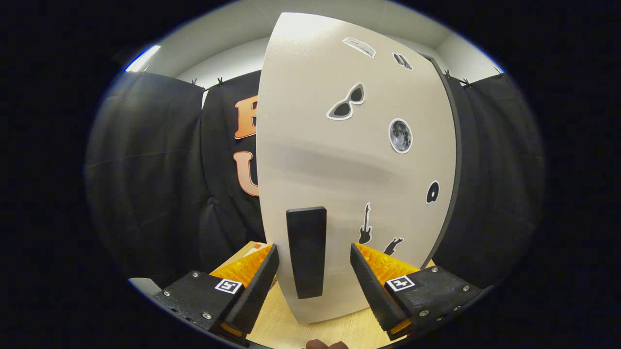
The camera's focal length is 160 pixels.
Report the depth value at pixel (x=242, y=249). -> 77.5 cm
What distance separates pixel (x=185, y=165) from the camera? -> 74.6 cm
Measure how far pixel (x=191, y=249) and pixel (x=231, y=195) are from each other. -> 51.9 cm
Estimate how far from the lens pixel (x=225, y=242) is. -> 88.3 cm
Distance of pixel (x=244, y=153) from the lens? -> 83.1 cm
